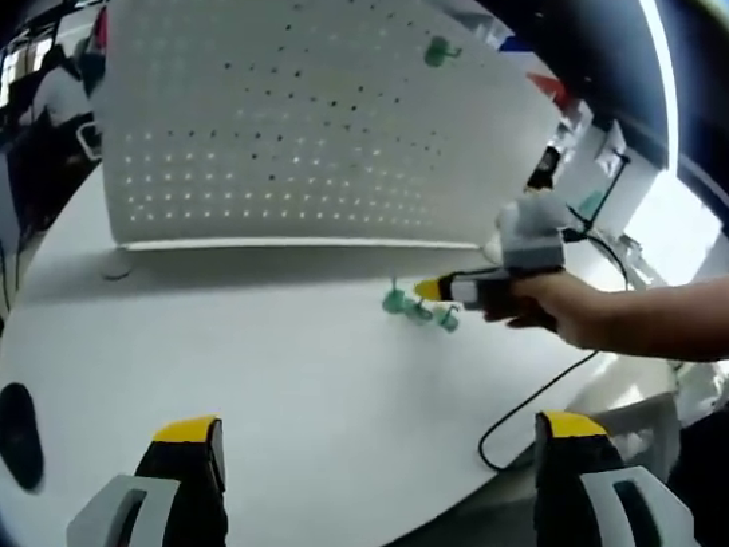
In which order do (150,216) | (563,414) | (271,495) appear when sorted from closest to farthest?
(563,414) → (271,495) → (150,216)

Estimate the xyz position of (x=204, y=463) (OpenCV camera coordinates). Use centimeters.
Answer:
(-5.1, 5.8, 6.3)

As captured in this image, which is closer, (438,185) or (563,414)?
(563,414)

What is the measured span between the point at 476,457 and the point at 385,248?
0.35 m

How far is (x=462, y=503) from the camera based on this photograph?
0.19 metres

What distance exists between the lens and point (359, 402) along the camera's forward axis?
0.833ft

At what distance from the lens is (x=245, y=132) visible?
269 mm

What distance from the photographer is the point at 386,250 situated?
0.48 m

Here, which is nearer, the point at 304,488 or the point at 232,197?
the point at 304,488

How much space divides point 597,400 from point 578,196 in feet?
15.97

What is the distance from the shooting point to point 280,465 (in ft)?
0.60

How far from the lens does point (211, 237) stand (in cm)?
34.1

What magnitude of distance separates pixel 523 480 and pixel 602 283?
105.3 cm

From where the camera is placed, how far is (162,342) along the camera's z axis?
22.5 centimetres

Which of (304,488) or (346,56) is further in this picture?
(346,56)

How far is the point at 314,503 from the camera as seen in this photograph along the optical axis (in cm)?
16.7

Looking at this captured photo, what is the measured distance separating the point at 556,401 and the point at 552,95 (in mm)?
4275

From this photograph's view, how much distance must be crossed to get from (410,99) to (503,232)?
20.8cm

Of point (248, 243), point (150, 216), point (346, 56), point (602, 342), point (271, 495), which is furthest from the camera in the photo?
point (248, 243)

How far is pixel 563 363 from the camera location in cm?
39.3

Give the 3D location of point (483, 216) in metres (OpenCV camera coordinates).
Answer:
(0.244, -0.120, 0.546)

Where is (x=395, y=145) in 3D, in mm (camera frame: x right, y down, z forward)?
(41, -174, 359)

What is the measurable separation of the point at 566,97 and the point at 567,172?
1361 millimetres
